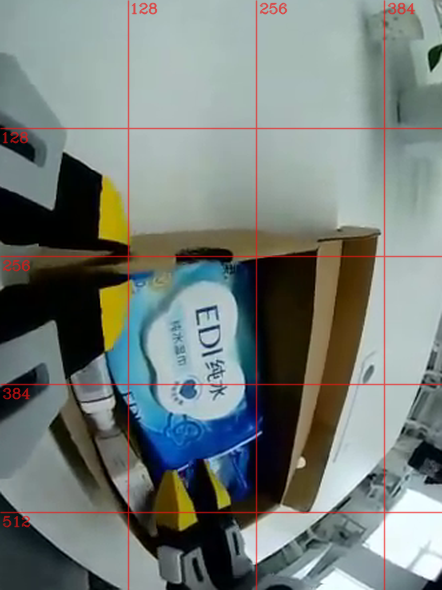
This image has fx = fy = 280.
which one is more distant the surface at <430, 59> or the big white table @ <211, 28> surface at <430, 59>
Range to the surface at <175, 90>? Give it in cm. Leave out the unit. 16.8
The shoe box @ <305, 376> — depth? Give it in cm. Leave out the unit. 19.2
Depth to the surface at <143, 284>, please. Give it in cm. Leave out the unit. 17.3
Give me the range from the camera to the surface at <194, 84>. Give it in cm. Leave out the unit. 17.4
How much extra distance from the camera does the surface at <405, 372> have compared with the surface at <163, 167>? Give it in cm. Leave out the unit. 47.1
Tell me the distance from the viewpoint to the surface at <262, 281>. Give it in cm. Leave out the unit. 20.6
